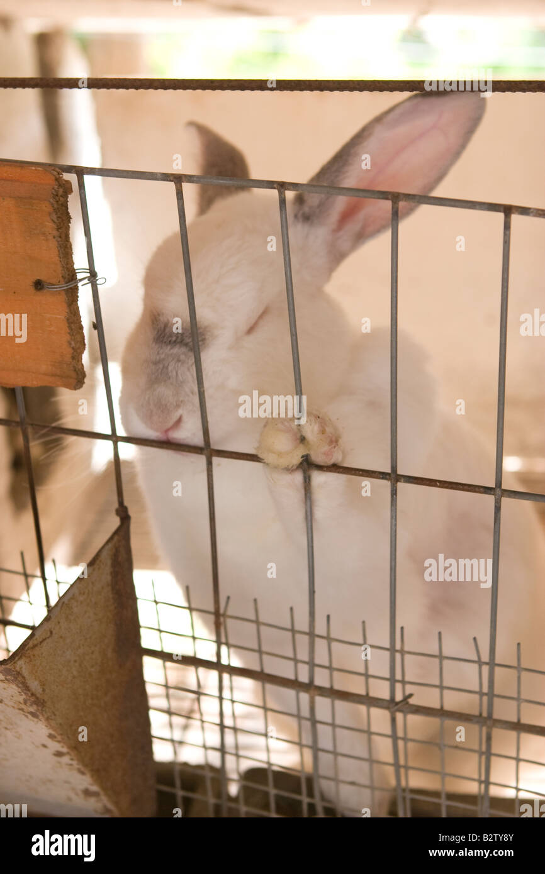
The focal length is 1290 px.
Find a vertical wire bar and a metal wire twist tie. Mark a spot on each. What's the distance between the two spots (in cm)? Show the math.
Vertical wire bar: at (209, 483), depth ~ 60.7 cm
Metal wire twist tie: at (73, 283), depth ~ 56.1 cm
Gap across the image ~ 10.5 cm
Depth gap = 60.7 - 56.1 = 4.6 cm
Total distance = sqrt(gap across the image**2 + depth gap**2) = sqrt(10.5**2 + 4.6**2) = 11.5 cm
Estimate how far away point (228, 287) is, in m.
0.666
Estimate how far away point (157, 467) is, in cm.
73.3
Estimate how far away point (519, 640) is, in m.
0.771
